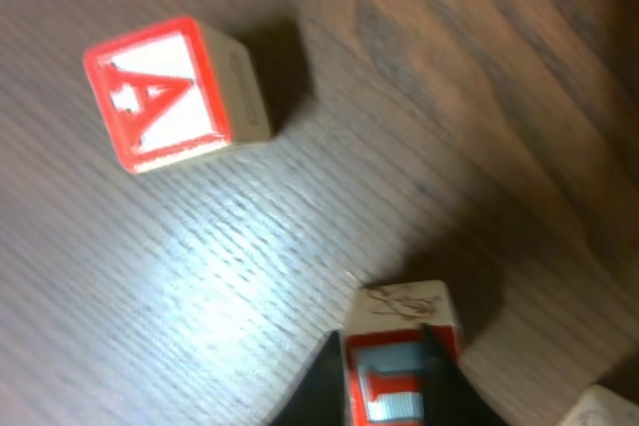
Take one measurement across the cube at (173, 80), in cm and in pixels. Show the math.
Physical span ≈ 2.9 cm
Endpoints: (157, 24), (194, 155)
Apparent span = √((194 - 157)² + (155 - 24)²) = 136 px
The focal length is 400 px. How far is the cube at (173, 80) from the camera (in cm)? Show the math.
Depth = focal length × physical span / apparent span = 400 × 2.9 / 136 = 8.5 cm
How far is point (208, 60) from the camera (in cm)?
8.9
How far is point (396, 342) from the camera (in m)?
0.09
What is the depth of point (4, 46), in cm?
12.2
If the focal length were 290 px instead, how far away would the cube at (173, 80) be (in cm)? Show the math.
Depth = focal length × physical span / apparent span = 290 × 2.9 / 136 = 6.2 cm
